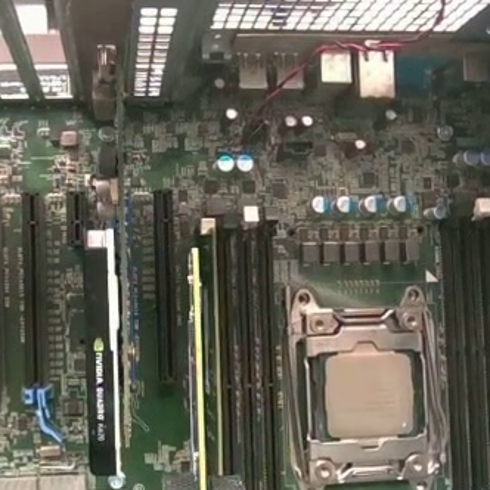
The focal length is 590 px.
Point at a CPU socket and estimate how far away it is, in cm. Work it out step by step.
Pixel: (365, 409)
Edge pixels: (359, 309), (370, 482)
Apparent size = sqrt((370 - 359)**2 + (482 - 309)**2) = 173 px
Actual size ~ 8.3 cm
Distance from the camera = focal length * actual size / apparent size = 590 * 8.3 / 173 = 28.3 cm
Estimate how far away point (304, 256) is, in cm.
28.1
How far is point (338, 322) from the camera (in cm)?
28.4
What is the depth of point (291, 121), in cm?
27.8
